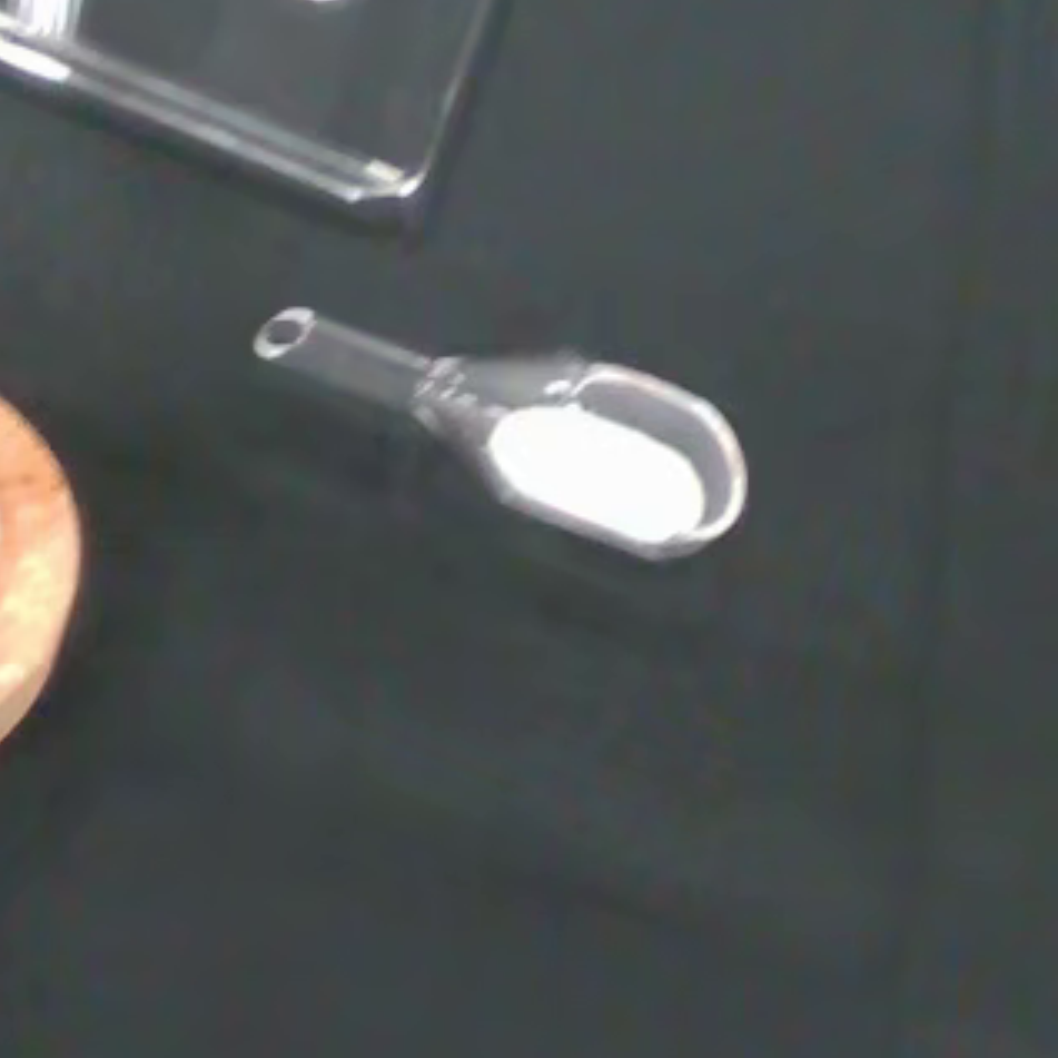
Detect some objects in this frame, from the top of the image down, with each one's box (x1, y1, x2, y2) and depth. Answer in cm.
- glass weighing funnel: [254, 307, 748, 561]; 43.5 cm
- white powder: [491, 407, 708, 544]; 43.2 cm

